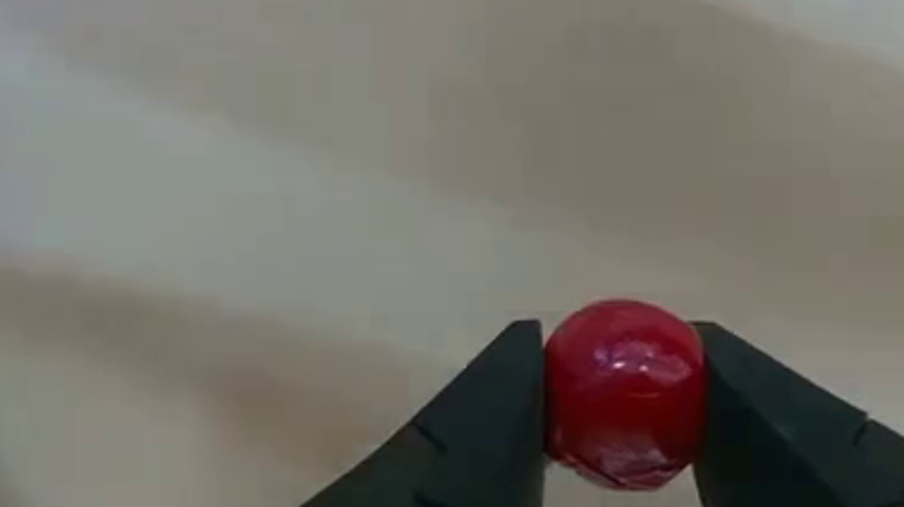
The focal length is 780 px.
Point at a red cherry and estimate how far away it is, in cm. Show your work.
Location: (622, 347)
Edges: (626, 300), (626, 489)
Size in the image = 489 - 300 = 189 px
True size ≈ 2.3 cm
Distance = focal length × true size / size in the image = 780 × 2.3 / 189 = 9.5 cm
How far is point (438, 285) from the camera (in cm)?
13.7
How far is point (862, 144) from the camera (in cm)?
12.3
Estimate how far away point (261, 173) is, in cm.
13.7
